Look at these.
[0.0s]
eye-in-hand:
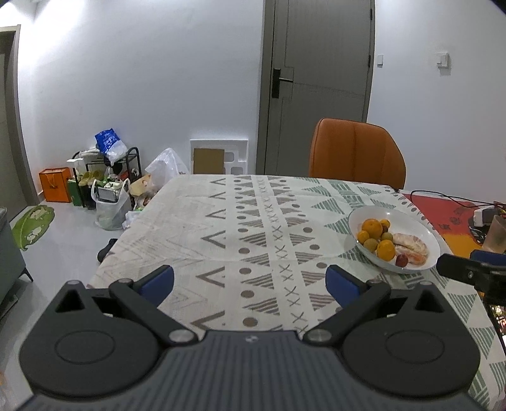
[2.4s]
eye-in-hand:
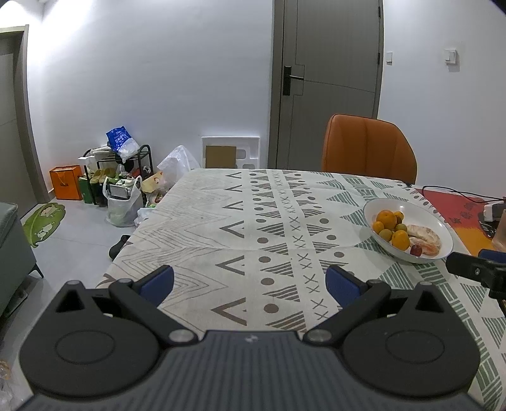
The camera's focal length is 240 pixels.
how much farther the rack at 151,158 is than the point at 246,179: 1.27 meters
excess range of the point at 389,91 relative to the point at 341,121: 0.55 meters
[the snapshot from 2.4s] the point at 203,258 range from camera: 0.35 meters
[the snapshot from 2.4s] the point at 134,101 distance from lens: 1.64 meters
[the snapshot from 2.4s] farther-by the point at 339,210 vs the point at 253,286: 0.17 meters
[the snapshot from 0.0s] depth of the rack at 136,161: 1.82 meters
